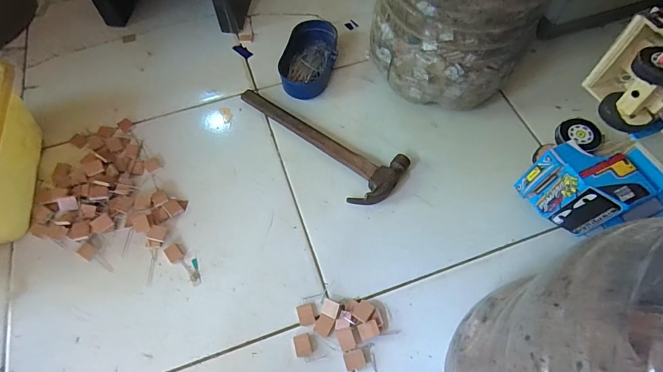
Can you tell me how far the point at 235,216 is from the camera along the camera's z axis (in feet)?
1.766

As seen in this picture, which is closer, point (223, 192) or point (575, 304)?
point (575, 304)

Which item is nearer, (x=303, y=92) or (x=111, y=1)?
(x=303, y=92)

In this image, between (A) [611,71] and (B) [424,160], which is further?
(B) [424,160]

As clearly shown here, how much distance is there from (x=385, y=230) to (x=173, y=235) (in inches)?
11.79

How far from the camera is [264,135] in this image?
605 millimetres

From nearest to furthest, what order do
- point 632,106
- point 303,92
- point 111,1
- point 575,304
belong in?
point 575,304 → point 632,106 → point 303,92 → point 111,1

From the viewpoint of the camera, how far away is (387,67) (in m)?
0.568

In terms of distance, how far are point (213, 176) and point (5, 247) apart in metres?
0.294

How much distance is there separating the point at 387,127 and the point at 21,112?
0.546 m

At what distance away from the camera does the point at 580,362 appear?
0.185 metres

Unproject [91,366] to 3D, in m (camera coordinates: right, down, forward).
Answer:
(-0.290, 0.219, 0.447)

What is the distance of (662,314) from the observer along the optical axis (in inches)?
6.36

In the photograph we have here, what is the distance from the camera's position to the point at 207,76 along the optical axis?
675 mm

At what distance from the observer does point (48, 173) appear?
1.859ft

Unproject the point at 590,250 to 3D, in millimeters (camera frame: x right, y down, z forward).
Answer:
(162, 41, 231)

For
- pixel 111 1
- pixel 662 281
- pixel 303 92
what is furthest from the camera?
pixel 111 1

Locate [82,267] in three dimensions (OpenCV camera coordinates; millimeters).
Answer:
(-336, 110, 499)

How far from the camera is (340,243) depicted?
51.6 centimetres

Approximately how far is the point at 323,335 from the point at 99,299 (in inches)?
11.66

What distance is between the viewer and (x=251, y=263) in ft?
1.657

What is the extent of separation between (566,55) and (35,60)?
97.4 cm

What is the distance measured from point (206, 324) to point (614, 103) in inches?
21.44
